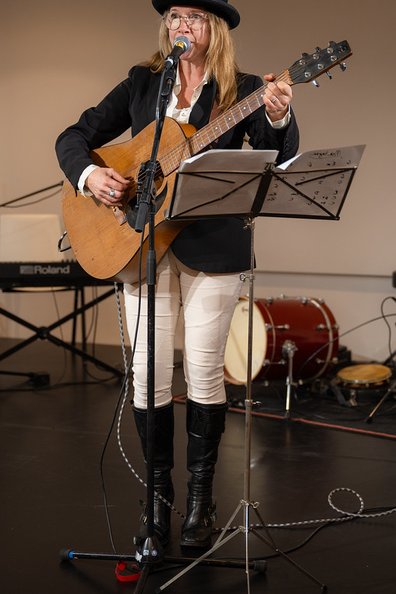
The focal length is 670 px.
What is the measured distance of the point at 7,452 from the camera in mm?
3142

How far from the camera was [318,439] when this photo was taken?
3.42 m

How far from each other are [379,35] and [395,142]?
800 millimetres

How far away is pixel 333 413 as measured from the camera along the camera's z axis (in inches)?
155

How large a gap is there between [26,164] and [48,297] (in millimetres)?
1224

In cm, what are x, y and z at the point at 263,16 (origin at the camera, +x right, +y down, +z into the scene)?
(52, -220, 522)

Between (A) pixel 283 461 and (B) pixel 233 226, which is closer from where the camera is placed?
(B) pixel 233 226

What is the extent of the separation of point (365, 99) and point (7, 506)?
3880 mm

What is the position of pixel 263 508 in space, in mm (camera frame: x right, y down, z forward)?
(245, 788, 2525)

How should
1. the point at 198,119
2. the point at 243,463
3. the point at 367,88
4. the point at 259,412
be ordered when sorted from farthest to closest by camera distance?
the point at 367,88
the point at 259,412
the point at 243,463
the point at 198,119

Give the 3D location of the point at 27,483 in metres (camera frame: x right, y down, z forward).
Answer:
(-0.69, 0.75, 2.77)

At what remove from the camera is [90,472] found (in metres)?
2.89

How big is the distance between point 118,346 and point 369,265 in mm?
2254

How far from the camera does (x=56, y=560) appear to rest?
213 cm

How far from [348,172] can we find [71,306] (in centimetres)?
472

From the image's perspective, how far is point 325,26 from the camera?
5020 millimetres

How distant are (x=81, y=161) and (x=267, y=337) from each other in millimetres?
2265

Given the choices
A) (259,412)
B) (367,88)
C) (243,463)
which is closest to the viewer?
(243,463)

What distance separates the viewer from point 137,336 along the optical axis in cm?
207

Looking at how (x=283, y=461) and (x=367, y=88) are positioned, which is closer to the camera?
(x=283, y=461)

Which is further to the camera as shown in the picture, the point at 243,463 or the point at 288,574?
the point at 243,463

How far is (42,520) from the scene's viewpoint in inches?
95.0

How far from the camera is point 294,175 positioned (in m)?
1.67
